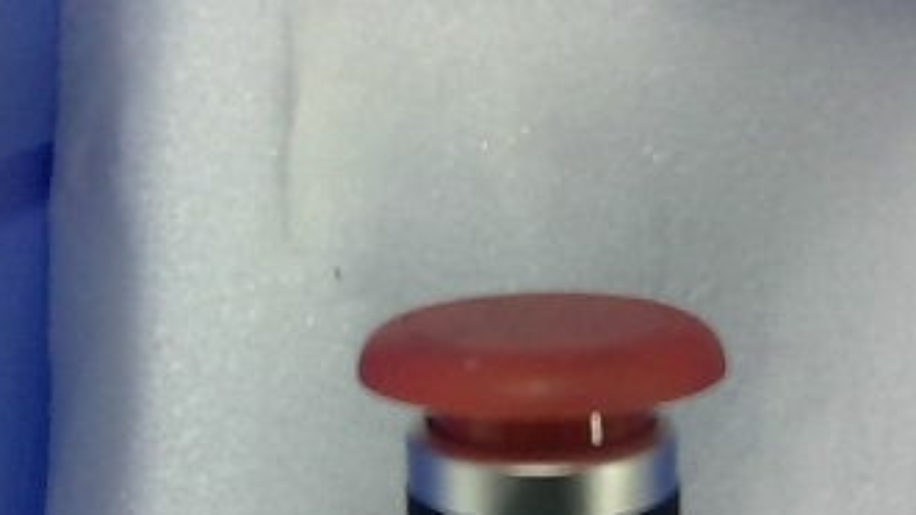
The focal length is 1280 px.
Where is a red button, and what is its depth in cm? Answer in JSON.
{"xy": [543, 358], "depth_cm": 13.9}
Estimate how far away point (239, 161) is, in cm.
21.9
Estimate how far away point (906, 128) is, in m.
0.22
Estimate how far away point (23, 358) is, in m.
0.22
